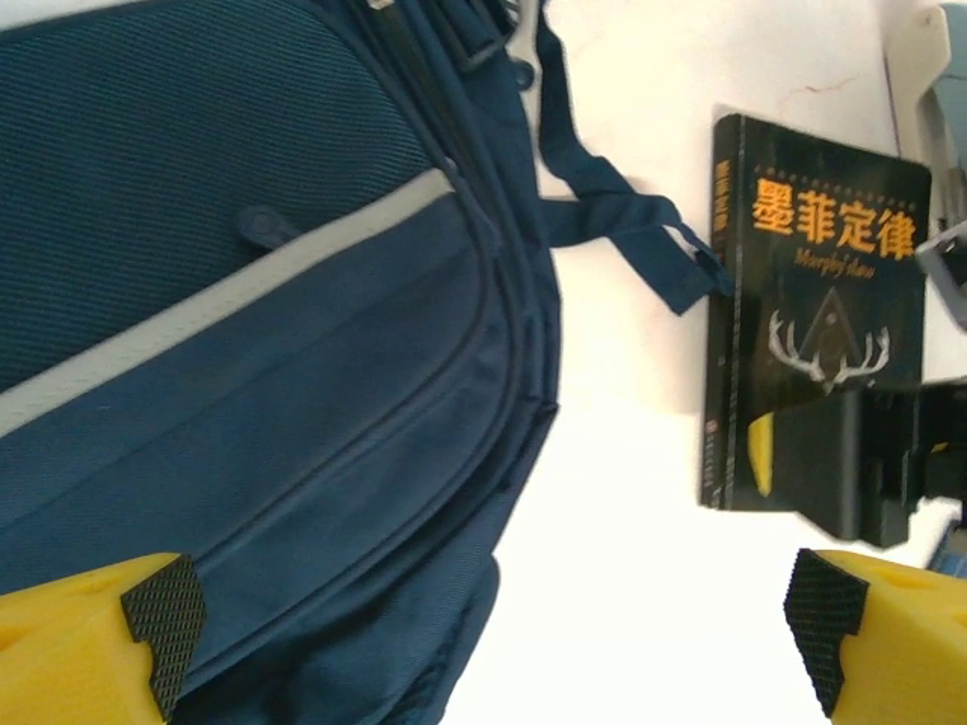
**Question:** Would a person carrying the bag at (280, 336) over to the book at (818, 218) have to move it toward the right or the left side of the photo?
**Answer:** Right.

**Question:** hey, quick one: if someone slid the bag at (280, 336) over to the book, would it be getting closer to the camera or farther from it?
**Answer:** Farther.

**Question:** To land on the book, should the bag at (280, 336) move up or down on screen?
**Answer:** Up.

